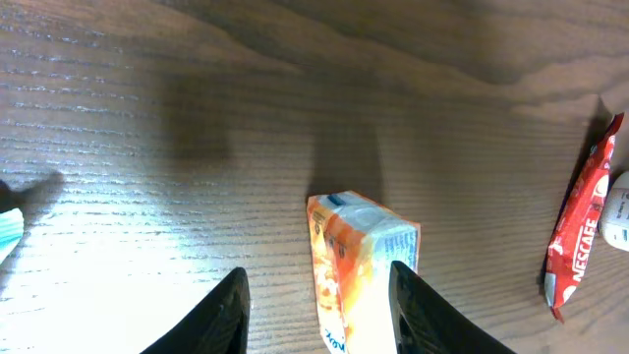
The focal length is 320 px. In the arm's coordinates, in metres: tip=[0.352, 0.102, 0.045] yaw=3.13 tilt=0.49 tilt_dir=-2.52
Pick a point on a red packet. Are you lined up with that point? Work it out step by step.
Red packet: pixel (573, 235)
Going straight down, the gripper lands at: (263, 235)
Gap right in the picture ≈ 0.228 m
Gap up in the picture ≈ -0.026 m
Picture right, in the arm's axes = (cos(yaw), sin(yaw)) = (cos(3.13), sin(3.13)) = (-1.000, 0.012)
Picture up, in the arm's axes = (-sin(yaw), cos(yaw)) = (-0.012, -1.000)
Move = gap right * picture right + gap up * picture up = 0.228 * (-1.000, 0.012) + (-0.026) * (-0.012, -1.000) = (-0.228, 0.029) m
Target = tip + move = (0.352, 0.102) + (-0.228, 0.029) = (0.124, 0.131) m
Length of the move = sqrt((-0.228)^2 + 0.029^2) = 0.230 m
Lined up (within 0.02 m)? 0.230 >= 0.02, so no
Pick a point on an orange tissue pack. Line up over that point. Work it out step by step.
Orange tissue pack: pixel (364, 237)
Going straight down, the gripper lands at: (263, 235)
Gap right in the picture ≈ 0.022 m
Gap up in the picture ≈ 0.012 m
Picture right, in the arm's axes = (cos(yaw), sin(yaw)) = (cos(3.13), sin(3.13)) = (-1.000, 0.012)
Picture up, in the arm's axes = (-sin(yaw), cos(yaw)) = (-0.012, -1.000)
Move = gap right * picture right + gap up * picture up = 0.022 * (-1.000, 0.012) + 0.012 * (-0.012, -1.000) = (-0.022, -0.012) m
Target = tip + move = (0.352, 0.102) + (-0.022, -0.012) = (0.330, 0.090) m
Length of the move = sqrt((-0.022)^2 + (-0.012)^2) = 0.025 m
Lined up to begin with (within 0.02 m)? 0.025 >= 0.02, so no
